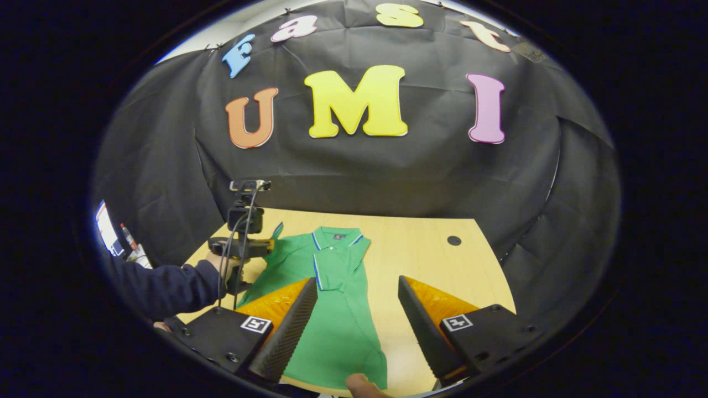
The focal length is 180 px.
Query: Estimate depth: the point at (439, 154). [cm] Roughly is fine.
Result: 56 centimetres, roughly.
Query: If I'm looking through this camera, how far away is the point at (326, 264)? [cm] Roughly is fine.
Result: I'd say 49 centimetres.
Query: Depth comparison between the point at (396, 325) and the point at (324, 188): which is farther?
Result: The more distant is the point at (324, 188).
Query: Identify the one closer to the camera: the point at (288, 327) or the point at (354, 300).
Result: Should be the point at (288, 327).
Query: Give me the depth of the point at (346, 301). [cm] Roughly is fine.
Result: Estimated at 37 centimetres.
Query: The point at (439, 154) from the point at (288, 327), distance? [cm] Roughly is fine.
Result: Somewhere around 66 centimetres.
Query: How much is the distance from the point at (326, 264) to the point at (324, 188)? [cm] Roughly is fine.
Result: roughly 36 centimetres
